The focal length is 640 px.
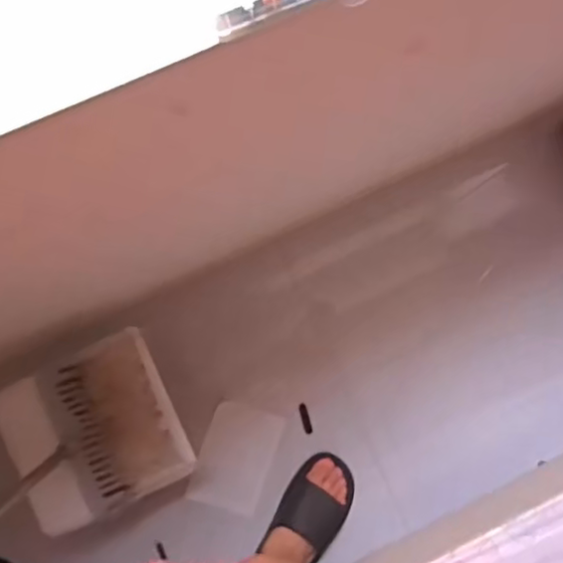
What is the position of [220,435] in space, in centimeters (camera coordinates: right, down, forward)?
(-11.3, 29.2, 132.1)

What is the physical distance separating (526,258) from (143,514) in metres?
1.267

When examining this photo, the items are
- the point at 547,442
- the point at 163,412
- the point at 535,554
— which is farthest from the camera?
the point at 547,442

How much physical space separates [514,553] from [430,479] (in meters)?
0.387

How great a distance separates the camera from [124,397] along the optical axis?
1.200 metres

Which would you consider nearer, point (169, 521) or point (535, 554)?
point (535, 554)

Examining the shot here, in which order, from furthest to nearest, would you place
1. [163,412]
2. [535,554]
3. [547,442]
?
[547,442]
[163,412]
[535,554]

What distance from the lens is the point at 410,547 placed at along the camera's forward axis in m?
1.216

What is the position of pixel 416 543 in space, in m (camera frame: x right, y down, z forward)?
(0.250, 0.470, 1.221)

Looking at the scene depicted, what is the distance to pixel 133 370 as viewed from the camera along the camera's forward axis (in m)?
1.211

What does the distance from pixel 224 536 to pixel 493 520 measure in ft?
1.671

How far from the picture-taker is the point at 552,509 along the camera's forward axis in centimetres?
99.7

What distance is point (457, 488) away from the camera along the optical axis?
1.284 metres

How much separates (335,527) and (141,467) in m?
0.384

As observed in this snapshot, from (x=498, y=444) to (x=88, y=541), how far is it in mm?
823

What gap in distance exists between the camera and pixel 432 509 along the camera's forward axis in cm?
127.1

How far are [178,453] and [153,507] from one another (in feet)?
0.578

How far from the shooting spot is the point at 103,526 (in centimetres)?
128.9

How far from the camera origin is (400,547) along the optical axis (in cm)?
122.8

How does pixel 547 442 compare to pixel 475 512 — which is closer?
pixel 475 512

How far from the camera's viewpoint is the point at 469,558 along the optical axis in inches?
38.97

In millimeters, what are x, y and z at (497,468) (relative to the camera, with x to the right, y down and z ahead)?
(434, 366, 1297)
